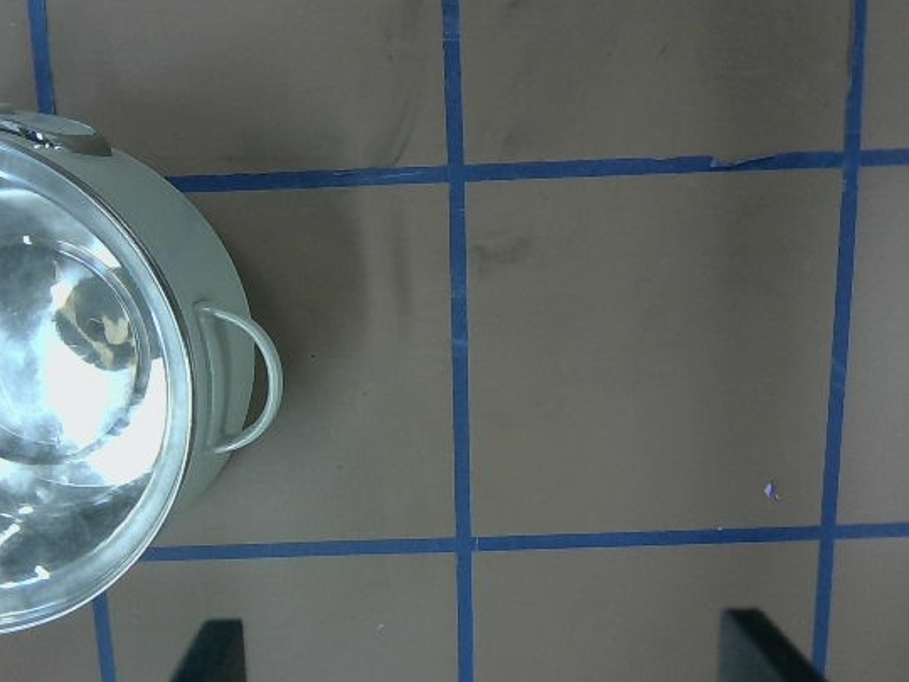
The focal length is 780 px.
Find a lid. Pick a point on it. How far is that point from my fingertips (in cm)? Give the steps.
Where the fingertips would meet: pixel (476, 629), depth ≈ 16.0 cm
Lid: pixel (26, 378), depth ≈ 40.2 cm
Forward = object depth − fingertip depth = 40.2 − 16.0 = 24.2 cm
Right of the fingertips ≈ -21.7 cm
Down from the fingertips ≈ -3.9 cm
Straight-line distance = √(forward² + right² + down²) = √(24.2² + (-21.7)² + (-3.9)²) = 32.7 cm
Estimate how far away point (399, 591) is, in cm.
52.0
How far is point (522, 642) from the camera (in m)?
0.526
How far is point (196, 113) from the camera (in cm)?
46.5
